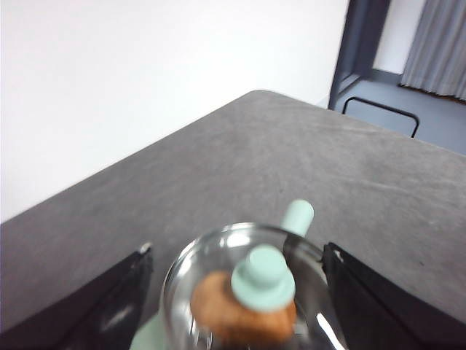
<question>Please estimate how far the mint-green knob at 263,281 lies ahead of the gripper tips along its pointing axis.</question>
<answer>around 92 mm</answer>
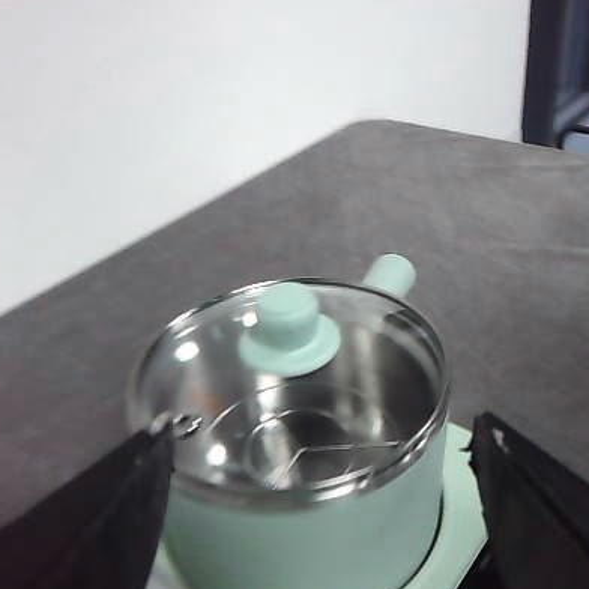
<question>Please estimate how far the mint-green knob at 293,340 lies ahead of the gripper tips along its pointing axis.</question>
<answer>around 181 mm</answer>
